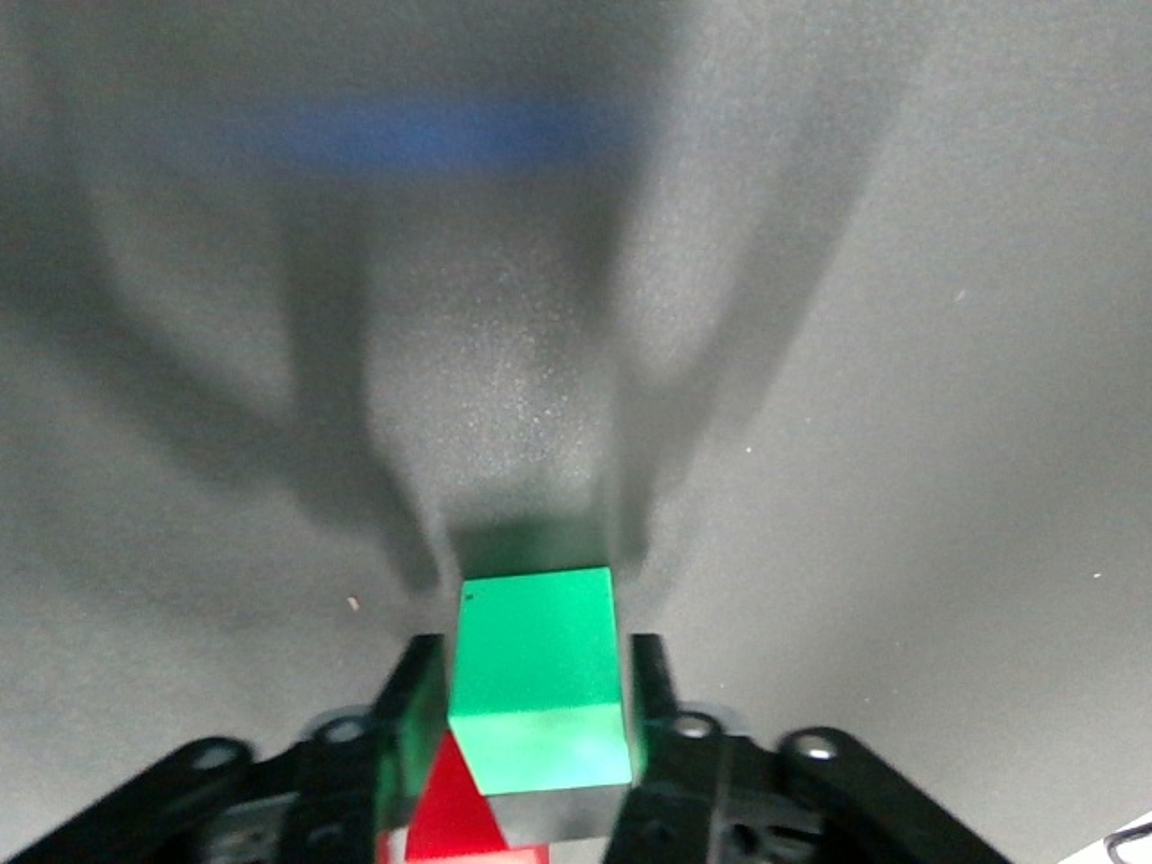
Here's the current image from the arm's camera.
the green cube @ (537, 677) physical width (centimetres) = 3
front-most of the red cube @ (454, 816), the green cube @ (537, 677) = green cube
